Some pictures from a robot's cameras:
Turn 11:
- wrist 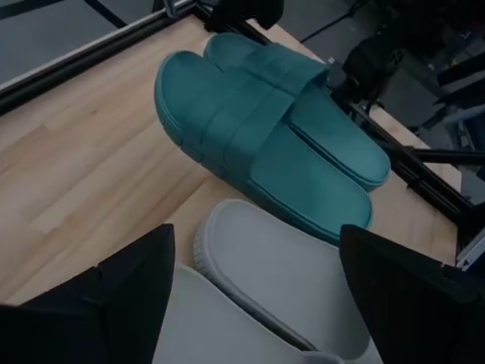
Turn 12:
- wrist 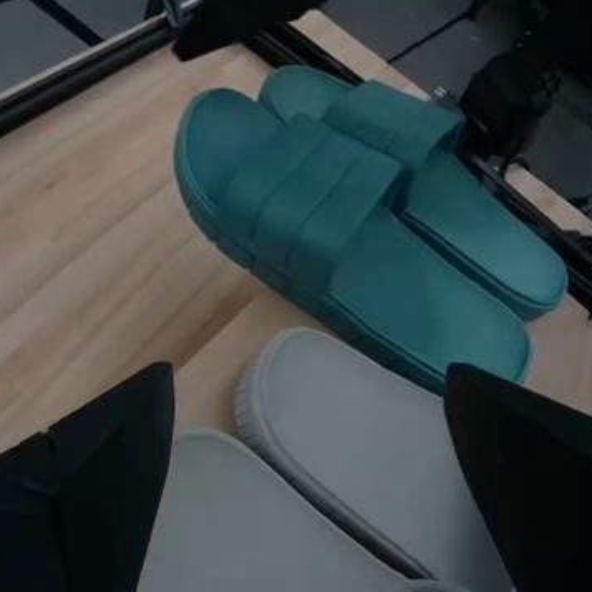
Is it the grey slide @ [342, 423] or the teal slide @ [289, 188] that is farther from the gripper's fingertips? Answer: The teal slide.
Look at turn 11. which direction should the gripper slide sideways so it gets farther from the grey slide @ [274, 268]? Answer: Left.
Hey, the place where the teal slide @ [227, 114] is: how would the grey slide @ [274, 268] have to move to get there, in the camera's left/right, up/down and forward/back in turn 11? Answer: Left: 3.8 cm, up: 13.1 cm, forward: 2.2 cm.
